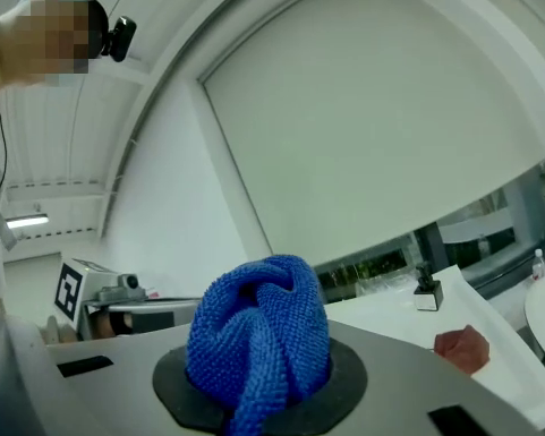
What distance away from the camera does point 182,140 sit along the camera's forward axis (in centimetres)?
101.3

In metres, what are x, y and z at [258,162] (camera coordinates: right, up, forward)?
(-0.075, 0.315, 0.944)

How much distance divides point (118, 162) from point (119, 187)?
17.16 inches

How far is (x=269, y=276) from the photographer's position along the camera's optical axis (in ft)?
0.24

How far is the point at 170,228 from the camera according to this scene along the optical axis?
3.744ft

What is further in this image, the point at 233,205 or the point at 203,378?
the point at 233,205

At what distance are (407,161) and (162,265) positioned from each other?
69.26 inches

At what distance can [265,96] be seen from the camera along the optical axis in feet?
2.93

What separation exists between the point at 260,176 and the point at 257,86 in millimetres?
576

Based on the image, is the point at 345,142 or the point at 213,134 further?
the point at 213,134

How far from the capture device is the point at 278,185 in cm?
89.6

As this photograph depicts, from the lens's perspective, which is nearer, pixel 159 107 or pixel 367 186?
pixel 367 186

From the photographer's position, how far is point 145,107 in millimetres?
1246

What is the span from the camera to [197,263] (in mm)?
996

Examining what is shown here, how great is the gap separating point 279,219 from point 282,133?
1.512 feet

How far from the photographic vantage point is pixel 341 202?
2.457 feet

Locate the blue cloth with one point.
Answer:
[257, 330]

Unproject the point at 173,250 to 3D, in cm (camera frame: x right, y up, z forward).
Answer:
(-73.2, -24.2, 113.8)
